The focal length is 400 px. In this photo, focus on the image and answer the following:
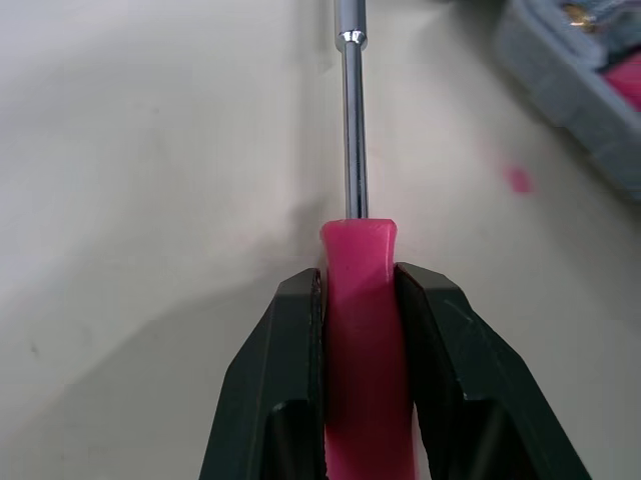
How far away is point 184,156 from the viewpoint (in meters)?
0.108

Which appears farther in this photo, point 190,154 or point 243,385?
point 190,154

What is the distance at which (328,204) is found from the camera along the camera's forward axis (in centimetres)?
10.7

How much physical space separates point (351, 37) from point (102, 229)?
0.279 feet

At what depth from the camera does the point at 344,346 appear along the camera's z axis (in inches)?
3.20

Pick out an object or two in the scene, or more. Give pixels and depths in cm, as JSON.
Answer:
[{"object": "screwdriver", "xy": [359, 331], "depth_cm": 8.2}]

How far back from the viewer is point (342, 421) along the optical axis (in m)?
0.078

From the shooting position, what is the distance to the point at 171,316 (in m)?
0.097

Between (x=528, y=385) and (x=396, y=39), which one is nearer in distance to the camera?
(x=528, y=385)

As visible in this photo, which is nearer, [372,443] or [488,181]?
[372,443]

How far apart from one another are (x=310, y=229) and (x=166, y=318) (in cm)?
4.3

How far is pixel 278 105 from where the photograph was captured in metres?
0.114

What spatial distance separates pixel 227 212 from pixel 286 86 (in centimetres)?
4.3

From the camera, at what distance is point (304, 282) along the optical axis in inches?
3.41

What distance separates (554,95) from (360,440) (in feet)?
0.338

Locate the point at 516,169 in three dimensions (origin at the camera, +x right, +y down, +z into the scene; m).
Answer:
(0.054, -0.021, 0.110)

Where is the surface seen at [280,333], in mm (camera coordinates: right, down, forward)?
(-8, 16, 69)

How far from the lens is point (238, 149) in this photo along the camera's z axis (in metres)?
0.109
